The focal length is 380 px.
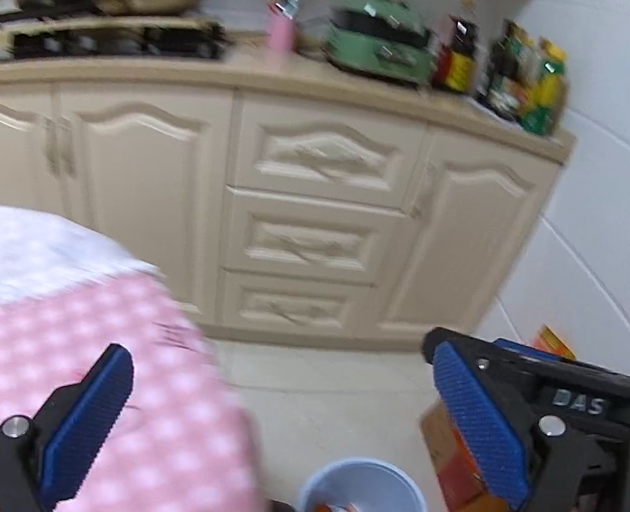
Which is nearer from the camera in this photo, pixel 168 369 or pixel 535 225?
pixel 168 369

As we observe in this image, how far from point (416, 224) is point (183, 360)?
761 millimetres

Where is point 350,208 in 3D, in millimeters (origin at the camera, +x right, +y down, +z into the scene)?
(81, -108, 860)

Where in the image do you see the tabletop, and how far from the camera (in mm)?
(154, 444), 184 mm

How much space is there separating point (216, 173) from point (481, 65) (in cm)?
83.3

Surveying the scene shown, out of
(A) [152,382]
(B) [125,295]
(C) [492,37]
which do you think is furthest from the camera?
(C) [492,37]

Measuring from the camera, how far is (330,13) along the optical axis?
3.438 ft

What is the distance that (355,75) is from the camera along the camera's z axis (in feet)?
2.672

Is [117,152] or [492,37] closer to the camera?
[117,152]

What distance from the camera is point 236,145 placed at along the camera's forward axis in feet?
2.440

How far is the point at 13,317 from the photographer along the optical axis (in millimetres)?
218

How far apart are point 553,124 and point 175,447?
1082 millimetres

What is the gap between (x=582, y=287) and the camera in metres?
0.751

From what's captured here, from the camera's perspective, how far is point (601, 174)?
0.694 meters

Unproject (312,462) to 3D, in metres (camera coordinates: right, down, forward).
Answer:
(0.002, 0.533, 0.884)

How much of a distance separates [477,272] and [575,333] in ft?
1.146

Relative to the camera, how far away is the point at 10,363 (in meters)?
0.190

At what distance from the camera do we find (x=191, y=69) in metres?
0.634
